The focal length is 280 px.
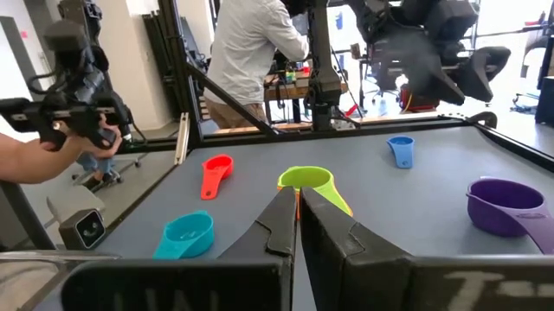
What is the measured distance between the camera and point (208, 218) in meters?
0.41

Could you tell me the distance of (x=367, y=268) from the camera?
0.158 feet

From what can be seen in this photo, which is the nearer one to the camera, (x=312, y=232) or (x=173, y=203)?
(x=312, y=232)

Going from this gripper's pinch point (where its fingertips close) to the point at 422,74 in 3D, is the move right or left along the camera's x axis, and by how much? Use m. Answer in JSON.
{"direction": "right", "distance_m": 0.192}

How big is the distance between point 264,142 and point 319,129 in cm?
16.0

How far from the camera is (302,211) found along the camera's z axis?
9.2 centimetres

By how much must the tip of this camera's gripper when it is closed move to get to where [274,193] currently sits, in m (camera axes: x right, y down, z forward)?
(-0.016, 0.052, 0.413)

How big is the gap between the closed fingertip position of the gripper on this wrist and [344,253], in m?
0.05

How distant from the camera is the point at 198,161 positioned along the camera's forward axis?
698 millimetres

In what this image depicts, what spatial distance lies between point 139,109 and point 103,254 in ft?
14.68

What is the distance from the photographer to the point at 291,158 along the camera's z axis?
67.0 cm

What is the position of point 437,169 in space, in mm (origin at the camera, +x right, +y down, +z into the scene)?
(320, 27, 560)

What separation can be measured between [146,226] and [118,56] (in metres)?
4.46

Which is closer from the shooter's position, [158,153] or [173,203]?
[173,203]

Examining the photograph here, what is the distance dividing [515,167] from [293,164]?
0.44m

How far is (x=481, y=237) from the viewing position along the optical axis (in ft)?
1.18

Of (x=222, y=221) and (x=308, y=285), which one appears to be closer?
(x=308, y=285)

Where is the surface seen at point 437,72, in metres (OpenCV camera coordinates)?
(0.217, -0.113, 0.379)

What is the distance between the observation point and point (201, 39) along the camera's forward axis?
4.09 meters

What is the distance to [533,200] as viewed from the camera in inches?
13.63

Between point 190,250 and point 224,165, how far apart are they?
287 mm

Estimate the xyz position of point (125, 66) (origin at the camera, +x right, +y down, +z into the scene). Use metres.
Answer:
(-2.243, -1.326, 4.093)

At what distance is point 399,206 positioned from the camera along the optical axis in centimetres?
44.8

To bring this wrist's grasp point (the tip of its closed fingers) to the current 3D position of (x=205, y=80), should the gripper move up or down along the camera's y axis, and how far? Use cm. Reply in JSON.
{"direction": "up", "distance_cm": 22.4}

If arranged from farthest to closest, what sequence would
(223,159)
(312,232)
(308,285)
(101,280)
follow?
1. (223,159)
2. (308,285)
3. (312,232)
4. (101,280)

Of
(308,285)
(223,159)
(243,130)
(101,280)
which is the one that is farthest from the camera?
(243,130)

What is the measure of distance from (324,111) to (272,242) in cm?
72.4
